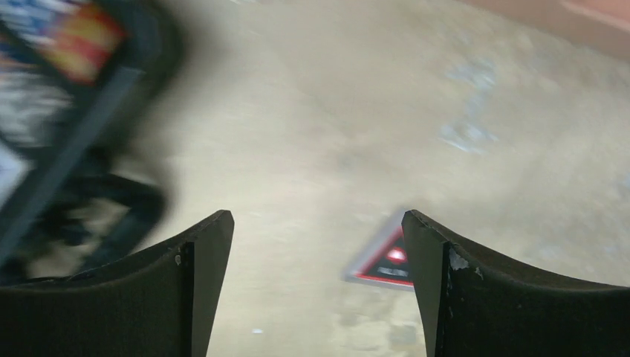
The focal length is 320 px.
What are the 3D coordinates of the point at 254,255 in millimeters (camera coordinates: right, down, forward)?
(-53, 57, 256)

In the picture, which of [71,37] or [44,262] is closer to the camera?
[71,37]

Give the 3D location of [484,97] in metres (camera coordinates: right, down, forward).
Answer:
(0.105, -0.055, 0.206)

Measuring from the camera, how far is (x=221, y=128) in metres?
0.231

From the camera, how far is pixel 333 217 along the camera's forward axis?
240 mm

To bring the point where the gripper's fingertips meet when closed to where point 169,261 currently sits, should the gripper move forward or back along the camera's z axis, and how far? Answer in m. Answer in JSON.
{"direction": "back", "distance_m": 0.061}

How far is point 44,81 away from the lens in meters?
0.177

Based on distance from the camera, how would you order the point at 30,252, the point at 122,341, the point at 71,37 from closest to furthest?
1. the point at 122,341
2. the point at 71,37
3. the point at 30,252

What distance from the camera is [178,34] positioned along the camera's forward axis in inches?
8.46

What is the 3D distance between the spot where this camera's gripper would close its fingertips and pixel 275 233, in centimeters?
10.7

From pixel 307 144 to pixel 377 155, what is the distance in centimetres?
4.9

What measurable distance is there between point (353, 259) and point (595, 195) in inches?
6.73

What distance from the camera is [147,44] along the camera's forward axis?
17.0 centimetres

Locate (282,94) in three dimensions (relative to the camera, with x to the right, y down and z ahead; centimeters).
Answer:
(-2.6, -6.1, 22.0)

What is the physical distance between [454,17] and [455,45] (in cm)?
1.6

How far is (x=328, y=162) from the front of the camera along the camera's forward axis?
0.752 feet

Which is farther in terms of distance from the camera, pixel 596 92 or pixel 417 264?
pixel 596 92

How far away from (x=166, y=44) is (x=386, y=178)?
0.161 meters

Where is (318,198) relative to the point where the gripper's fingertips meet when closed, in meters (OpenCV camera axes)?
(0.000, -0.004, 0.088)

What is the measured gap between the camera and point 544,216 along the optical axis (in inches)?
8.76

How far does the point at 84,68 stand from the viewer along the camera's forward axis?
0.164 metres

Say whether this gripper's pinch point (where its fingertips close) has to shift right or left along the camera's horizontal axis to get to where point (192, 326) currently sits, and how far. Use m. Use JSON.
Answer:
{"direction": "left", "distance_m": 0.040}

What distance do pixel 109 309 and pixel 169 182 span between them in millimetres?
200

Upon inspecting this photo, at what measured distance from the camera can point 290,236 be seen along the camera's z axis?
0.815 feet

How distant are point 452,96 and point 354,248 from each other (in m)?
0.127

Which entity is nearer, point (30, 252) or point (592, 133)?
point (592, 133)

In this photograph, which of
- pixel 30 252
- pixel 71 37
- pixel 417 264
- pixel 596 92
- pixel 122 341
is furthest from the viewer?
pixel 30 252
